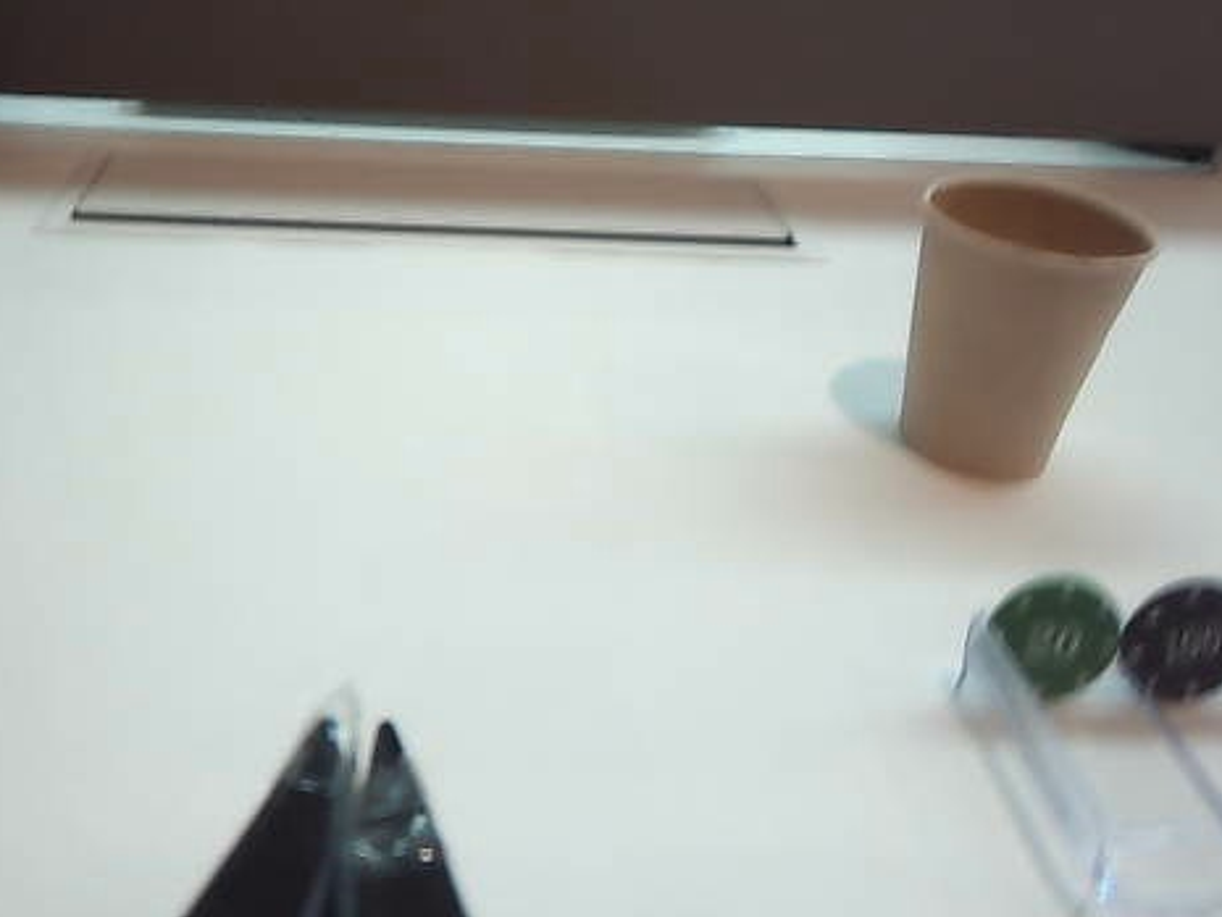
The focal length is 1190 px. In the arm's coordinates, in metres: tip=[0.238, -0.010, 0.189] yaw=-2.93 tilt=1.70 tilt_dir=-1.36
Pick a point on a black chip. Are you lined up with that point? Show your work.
Black chip: pixel (1189, 637)
Going straight down, the gripper lands: below the picture
Gap right in the picture: about 0.208 m
Gap up in the picture: about 0.200 m
Picture right, in the arm's axes = (cos(yaw), sin(yaw)) = (cos(-2.93), sin(-2.93)) = (-0.978, -0.210)
Picture up, in the arm's axes = (-sin(yaw), cos(yaw)) = (0.210, -0.978)
Move = gap right * picture right + gap up * picture up = 0.208 * (-0.978, -0.210) + 0.200 * (0.210, -0.978) = (-0.161, -0.239) m
Goal = tip + move = (0.238, -0.010) + (-0.161, -0.239) = (0.077, -0.249) m
Distance to move = sqrt((-0.161)^2 + (-0.239)^2) = 0.288 m
Lined up (within 0.02 m)? 0.288 >= 0.02, so no
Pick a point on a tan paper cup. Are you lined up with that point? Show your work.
Tan paper cup: pixel (1031, 269)
Going straight down, the gripper lands: below the picture
Gap right in the picture: about 0.190 m
Gap up in the picture: about 0.291 m
Picture right, in the arm's axes = (cos(yaw), sin(yaw)) = (cos(-2.93), sin(-2.93)) = (-0.978, -0.210)
Picture up, in the arm's axes = (-sin(yaw), cos(yaw)) = (0.210, -0.978)
Move = gap right * picture right + gap up * picture up = 0.190 * (-0.978, -0.210) + 0.291 * (0.210, -0.978) = (-0.125, -0.324) m
Goal = tip + move = (0.238, -0.010) + (-0.125, -0.324) = (0.113, -0.334) m
Distance to move = sqrt((-0.125)^2 + (-0.324)^2) = 0.347 m
Lined up (within 0.02 m)? 0.347 >= 0.02, so no
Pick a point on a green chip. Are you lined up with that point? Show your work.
Green chip: pixel (1060, 624)
Going straight down, the gripper lands: below the picture
Gap right in the picture: about 0.171 m
Gap up in the picture: about 0.199 m
Picture right, in the arm's axes = (cos(yaw), sin(yaw)) = (cos(-2.93), sin(-2.93)) = (-0.978, -0.210)
Picture up, in the arm's axes = (-sin(yaw), cos(yaw)) = (0.210, -0.978)
Move = gap right * picture right + gap up * picture up = 0.171 * (-0.978, -0.210) + 0.199 * (0.210, -0.978) = (-0.125, -0.231) m
Goal = tip + move = (0.238, -0.010) + (-0.125, -0.231) = (0.113, -0.241) m
Distance to move = sqrt((-0.125)^2 + (-0.231)^2) = 0.263 m
Lined up (within 0.02 m)? 0.263 >= 0.02, so no
